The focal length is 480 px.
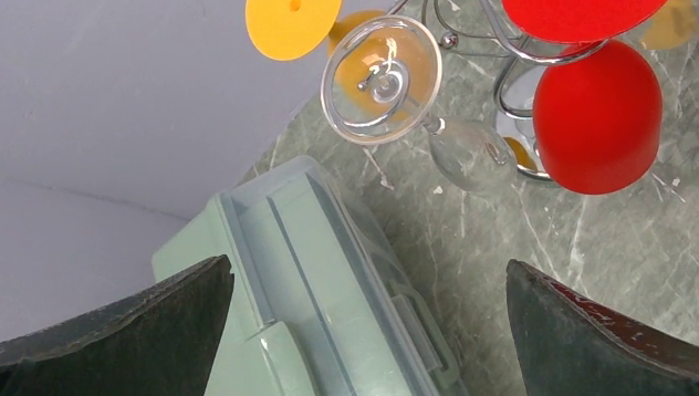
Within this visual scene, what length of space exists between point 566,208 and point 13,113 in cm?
63.5

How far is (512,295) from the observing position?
137mm

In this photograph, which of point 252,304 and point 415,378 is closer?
point 415,378

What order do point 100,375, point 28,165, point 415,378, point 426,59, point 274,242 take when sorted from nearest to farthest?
point 100,375
point 426,59
point 415,378
point 274,242
point 28,165

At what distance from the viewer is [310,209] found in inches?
19.15

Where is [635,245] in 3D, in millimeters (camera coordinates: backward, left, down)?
(-459, -290, 47)

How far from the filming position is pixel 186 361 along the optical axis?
118 mm

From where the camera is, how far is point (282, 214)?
49.6 cm

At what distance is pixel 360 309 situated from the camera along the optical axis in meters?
0.430

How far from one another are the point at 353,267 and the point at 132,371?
1.176 ft

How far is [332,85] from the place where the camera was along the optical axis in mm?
264

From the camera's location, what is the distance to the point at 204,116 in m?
0.705

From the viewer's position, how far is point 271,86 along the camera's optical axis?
72.3 cm

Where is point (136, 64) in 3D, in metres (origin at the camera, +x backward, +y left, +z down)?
(-0.604, 0.257, -0.162)

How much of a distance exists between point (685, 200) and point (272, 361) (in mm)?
418

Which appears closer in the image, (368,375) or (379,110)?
(379,110)

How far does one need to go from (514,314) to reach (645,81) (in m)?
0.216

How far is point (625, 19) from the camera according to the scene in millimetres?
185

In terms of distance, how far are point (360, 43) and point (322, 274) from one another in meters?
0.252

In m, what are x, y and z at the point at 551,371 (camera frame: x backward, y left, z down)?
(-0.104, -0.046, 0.040)

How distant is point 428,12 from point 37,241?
576 millimetres

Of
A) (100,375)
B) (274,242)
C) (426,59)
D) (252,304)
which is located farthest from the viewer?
(274,242)

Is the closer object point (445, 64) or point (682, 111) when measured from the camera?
point (682, 111)
